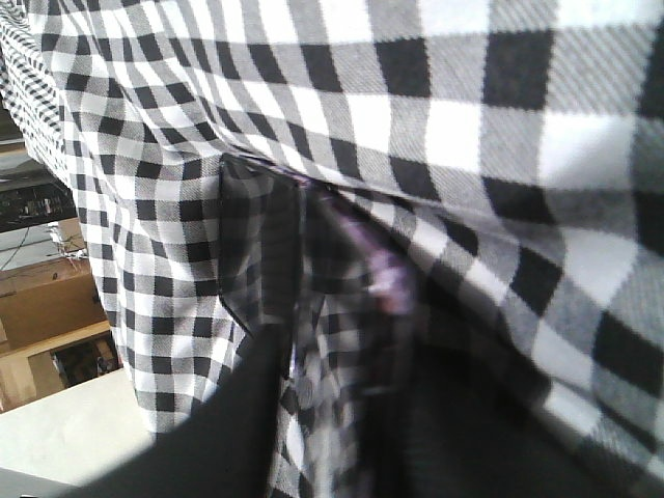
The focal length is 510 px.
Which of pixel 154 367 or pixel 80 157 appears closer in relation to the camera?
pixel 154 367

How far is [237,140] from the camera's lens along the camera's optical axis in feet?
0.534

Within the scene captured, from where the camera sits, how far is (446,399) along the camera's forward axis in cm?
8.4

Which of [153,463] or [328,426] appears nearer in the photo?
[153,463]

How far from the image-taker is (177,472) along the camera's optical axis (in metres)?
0.062

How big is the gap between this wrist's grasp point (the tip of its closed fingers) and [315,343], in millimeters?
12

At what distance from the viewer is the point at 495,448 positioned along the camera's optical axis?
7.0 cm

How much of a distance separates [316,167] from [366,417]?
2.35 inches

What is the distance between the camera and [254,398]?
0.082 meters

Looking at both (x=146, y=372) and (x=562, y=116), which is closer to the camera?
(x=562, y=116)

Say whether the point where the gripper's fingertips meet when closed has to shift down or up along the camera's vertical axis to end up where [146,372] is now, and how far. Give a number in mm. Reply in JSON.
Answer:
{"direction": "down", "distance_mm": 39}

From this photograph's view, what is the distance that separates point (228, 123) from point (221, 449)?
108mm

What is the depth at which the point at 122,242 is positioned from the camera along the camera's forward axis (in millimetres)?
257

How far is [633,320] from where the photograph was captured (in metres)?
0.065

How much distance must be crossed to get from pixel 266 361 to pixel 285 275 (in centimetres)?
6.2

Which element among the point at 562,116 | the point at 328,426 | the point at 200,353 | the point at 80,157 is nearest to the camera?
the point at 562,116

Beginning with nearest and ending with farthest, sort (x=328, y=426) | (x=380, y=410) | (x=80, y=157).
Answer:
(x=380, y=410), (x=328, y=426), (x=80, y=157)

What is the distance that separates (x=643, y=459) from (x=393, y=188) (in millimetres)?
61

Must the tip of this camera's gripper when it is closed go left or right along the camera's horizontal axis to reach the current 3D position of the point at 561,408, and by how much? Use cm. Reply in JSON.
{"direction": "right", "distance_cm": 3.9}

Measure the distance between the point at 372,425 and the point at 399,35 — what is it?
0.243ft

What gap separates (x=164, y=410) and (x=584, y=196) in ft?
0.814

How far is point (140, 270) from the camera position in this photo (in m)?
0.249

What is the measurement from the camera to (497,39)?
6.5 cm

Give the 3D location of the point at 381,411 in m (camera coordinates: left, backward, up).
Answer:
(-0.009, -0.100, -0.034)

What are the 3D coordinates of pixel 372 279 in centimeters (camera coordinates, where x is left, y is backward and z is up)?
(-0.8, -10.4, -0.9)

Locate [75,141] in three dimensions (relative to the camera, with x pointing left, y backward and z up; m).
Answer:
(0.150, -0.299, 0.055)

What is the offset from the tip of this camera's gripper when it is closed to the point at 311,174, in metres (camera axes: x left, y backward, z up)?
(0.006, -0.016, 0.046)
